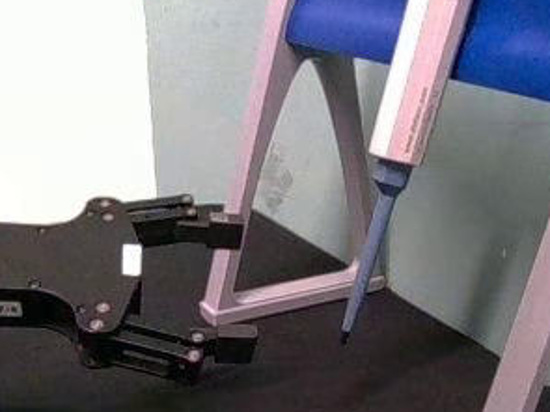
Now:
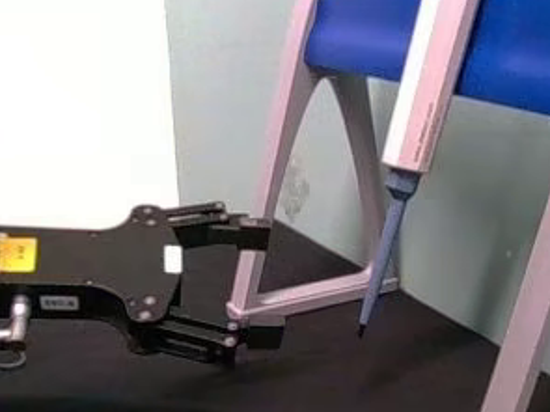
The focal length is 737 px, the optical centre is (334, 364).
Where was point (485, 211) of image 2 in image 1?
[480, 207]
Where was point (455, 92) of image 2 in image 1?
[452, 76]
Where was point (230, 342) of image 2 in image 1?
[194, 355]
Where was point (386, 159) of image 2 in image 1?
[374, 149]
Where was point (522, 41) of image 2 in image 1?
[529, 20]
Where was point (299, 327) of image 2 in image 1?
[277, 330]
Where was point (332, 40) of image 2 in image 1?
[317, 17]
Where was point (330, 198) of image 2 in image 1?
[314, 189]
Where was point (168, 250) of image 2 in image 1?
[127, 250]
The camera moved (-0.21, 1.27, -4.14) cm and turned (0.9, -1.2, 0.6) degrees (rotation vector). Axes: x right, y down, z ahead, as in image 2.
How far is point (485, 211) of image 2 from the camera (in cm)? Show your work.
Match in image 1: (480, 207)
Lens distortion: small
Corrected for the turn = (480, 207) rotated by (-0.9, 1.2, -0.6) degrees = (494, 217)
Disparity in x = 494 - 485 = 9 px, too small to triangulate
Depth by eye ≈ 57.8 cm
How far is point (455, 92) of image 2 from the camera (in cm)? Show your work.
Match in image 1: (452, 76)
Lens distortion: small
Corrected for the turn = (452, 76) rotated by (-0.9, 1.2, -0.6) degrees = (464, 87)
Disparity in x = 464 - 455 = 9 px, too small to triangulate
Depth by eye ≈ 42.0 cm
